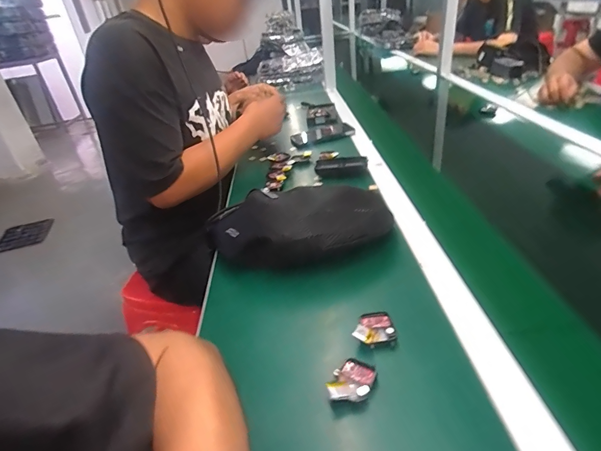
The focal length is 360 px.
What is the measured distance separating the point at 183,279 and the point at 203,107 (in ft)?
1.257

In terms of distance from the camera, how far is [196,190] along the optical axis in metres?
0.742

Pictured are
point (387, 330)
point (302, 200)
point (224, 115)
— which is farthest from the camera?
point (224, 115)

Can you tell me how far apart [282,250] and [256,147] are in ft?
1.703

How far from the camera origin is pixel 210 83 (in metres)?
0.809

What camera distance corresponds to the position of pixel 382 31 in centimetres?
228.8

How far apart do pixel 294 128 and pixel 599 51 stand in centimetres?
94.4

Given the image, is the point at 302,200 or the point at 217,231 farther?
the point at 217,231

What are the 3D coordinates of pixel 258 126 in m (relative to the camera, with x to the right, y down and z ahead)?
(-0.093, -0.221, 0.808)

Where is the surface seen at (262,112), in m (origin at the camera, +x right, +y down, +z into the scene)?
(-0.085, -0.253, 0.813)

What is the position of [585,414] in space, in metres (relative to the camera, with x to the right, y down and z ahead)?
(0.683, 0.452, 0.868)

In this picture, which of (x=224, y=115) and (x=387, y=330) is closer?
(x=387, y=330)

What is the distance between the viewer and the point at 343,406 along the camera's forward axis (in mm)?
352

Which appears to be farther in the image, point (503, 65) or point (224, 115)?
point (503, 65)

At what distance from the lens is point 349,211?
529 mm

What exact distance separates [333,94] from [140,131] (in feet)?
2.859

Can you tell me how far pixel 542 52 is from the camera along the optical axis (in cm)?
134.2

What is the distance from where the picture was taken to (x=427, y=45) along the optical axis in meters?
1.741

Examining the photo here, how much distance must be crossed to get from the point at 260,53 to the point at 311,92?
2.165ft

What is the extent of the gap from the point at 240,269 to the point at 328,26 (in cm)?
111.2

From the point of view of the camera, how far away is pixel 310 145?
921 millimetres

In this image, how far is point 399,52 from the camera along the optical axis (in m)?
1.913

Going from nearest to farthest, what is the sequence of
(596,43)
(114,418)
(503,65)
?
(114,418) → (596,43) → (503,65)
